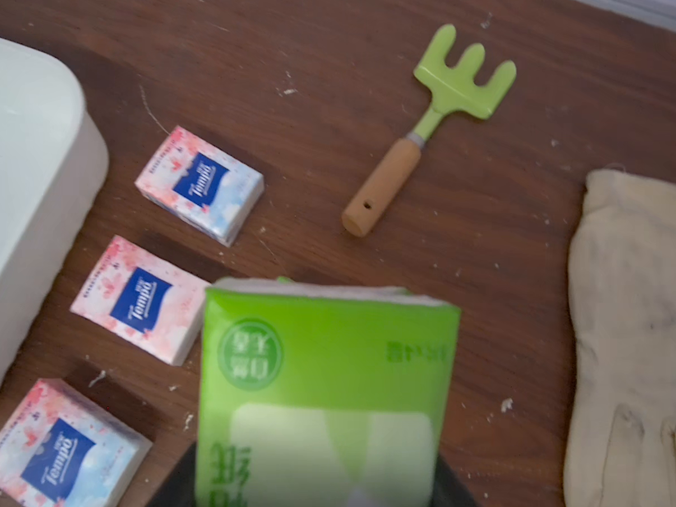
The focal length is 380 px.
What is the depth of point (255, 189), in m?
0.279
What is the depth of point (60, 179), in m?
0.237
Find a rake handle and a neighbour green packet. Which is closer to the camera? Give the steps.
Rake handle: pixel (364, 210), depth ≈ 27.6 cm
Neighbour green packet: pixel (327, 364), depth ≈ 6.8 cm
Compare the depths: 6.8 < 27.6
Closer to the camera: neighbour green packet
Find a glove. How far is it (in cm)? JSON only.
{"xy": [674, 462], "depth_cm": 23.5}
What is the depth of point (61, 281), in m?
0.273
